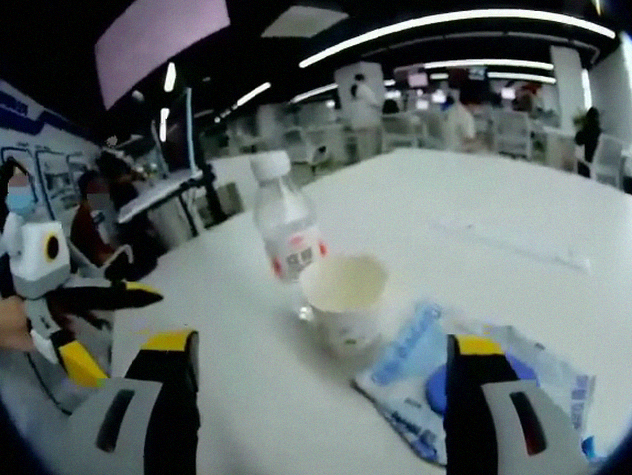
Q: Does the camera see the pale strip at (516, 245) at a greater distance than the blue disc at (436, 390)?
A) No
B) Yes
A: B
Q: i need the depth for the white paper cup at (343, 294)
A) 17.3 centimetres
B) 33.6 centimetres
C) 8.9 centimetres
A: A
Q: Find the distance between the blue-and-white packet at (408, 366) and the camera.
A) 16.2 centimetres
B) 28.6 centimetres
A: A
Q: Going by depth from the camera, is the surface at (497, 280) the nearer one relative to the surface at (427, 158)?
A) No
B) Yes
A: B
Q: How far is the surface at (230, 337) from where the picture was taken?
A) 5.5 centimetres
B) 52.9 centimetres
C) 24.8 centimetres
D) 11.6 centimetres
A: C
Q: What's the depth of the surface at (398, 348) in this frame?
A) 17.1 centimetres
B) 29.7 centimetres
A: A
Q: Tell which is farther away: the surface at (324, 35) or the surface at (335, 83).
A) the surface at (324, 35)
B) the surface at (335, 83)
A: B
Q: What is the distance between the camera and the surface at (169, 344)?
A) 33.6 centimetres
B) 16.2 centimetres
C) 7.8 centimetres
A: C
